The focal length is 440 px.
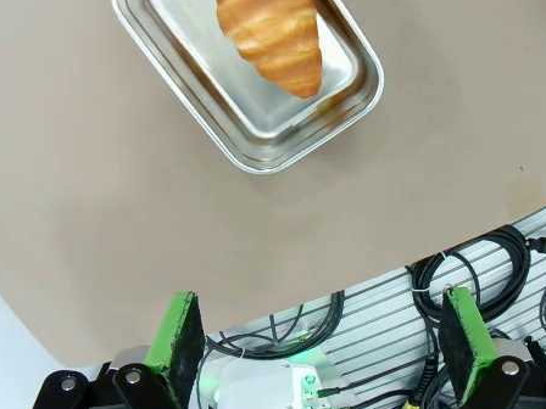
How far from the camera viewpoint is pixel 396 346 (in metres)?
0.645

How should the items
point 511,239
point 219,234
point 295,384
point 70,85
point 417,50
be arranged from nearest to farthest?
point 417,50
point 70,85
point 219,234
point 511,239
point 295,384

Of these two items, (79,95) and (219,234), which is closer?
(79,95)

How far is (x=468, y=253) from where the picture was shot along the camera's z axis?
0.563 m

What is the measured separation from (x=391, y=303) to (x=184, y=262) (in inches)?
12.69

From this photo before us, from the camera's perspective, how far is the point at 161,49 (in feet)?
1.060

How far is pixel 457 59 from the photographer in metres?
0.322

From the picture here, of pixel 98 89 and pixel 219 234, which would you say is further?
pixel 219 234

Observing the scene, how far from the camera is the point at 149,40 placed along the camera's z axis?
312 mm

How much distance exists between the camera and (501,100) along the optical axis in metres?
0.335

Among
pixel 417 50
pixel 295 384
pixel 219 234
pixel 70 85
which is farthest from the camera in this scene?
pixel 295 384

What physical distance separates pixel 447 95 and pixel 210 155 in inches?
8.16

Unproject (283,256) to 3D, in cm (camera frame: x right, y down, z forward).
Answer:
(1.0, 4.9, 41.8)

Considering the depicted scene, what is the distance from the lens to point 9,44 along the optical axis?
0.335 m

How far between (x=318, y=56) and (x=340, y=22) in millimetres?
38

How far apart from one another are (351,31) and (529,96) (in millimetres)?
179

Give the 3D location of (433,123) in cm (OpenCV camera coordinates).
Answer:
(13.4, -6.8, 34.9)

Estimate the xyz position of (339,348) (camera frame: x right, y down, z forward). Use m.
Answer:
(0.100, 0.225, 0.654)

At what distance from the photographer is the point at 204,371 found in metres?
0.680

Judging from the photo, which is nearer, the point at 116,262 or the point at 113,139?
the point at 113,139

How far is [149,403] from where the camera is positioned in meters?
0.086

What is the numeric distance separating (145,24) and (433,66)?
0.231m

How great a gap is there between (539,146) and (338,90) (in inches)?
7.75
